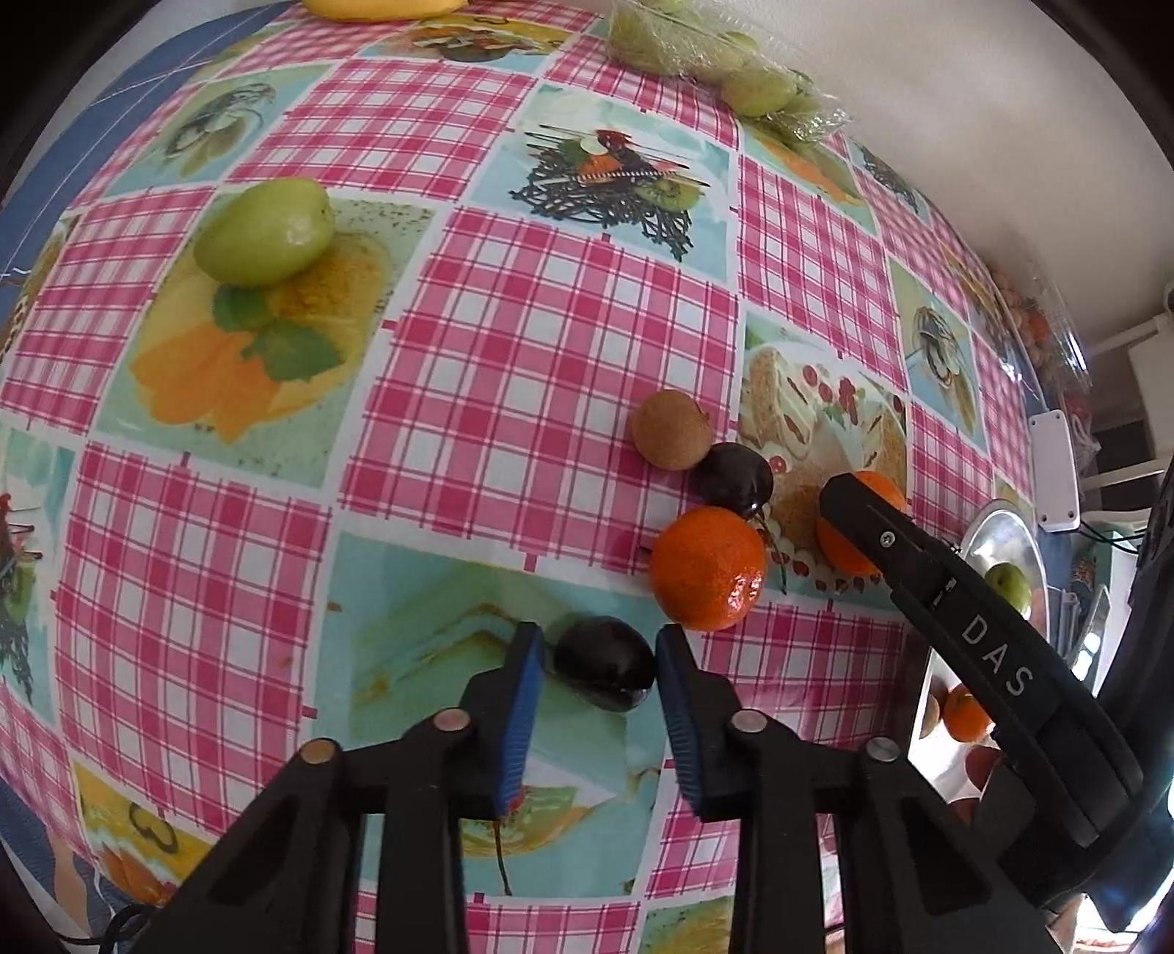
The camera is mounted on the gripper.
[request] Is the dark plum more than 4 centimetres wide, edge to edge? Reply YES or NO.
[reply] NO
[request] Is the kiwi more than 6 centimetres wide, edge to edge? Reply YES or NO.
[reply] NO
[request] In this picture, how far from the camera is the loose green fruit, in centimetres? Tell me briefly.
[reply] About 8.8 centimetres.
